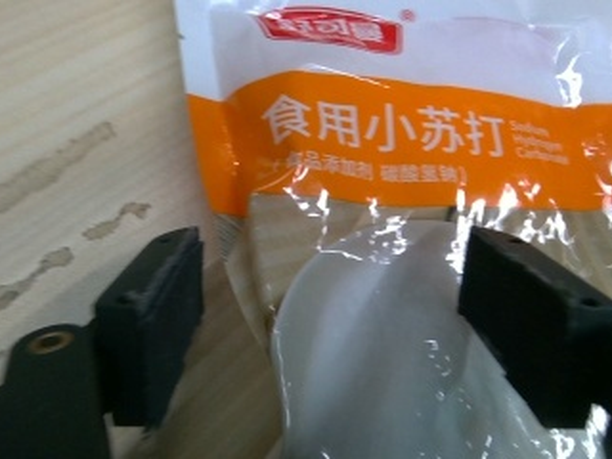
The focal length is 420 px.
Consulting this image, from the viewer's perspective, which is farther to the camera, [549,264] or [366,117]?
[366,117]

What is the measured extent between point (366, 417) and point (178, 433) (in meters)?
0.05

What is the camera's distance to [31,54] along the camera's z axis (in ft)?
0.42

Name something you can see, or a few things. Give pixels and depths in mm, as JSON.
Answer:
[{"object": "powder bag", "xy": [425, 144], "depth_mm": 123}]

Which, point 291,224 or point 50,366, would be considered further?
point 291,224

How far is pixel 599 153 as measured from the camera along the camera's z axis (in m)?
0.15

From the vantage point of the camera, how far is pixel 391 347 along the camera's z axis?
3.84 inches

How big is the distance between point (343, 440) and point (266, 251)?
0.04 meters

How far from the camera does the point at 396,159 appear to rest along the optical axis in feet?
0.39

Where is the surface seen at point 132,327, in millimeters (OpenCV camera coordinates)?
(-27, 15, 64)

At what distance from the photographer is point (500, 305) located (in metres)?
0.09

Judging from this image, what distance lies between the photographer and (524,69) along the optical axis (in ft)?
0.51

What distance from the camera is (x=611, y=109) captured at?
0.523ft

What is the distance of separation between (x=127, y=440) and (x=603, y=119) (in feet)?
0.61

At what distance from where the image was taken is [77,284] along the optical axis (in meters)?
0.11

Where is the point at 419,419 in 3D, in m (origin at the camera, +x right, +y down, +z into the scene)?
(0.026, 0.043, 0.094)

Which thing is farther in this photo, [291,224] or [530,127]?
[530,127]

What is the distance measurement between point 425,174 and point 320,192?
34 millimetres
